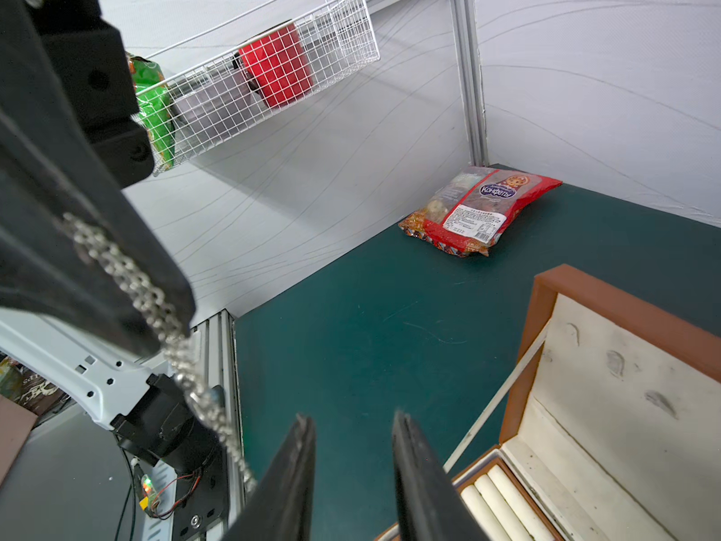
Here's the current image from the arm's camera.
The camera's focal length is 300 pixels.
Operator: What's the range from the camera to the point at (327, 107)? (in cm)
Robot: 60cm
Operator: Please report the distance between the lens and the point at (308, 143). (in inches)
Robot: 24in
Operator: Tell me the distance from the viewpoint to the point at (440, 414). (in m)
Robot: 0.39m
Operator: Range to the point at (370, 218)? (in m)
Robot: 0.75m
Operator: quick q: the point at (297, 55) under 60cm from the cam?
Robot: Yes
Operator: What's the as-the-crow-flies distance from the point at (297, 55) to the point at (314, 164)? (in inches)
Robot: 8in
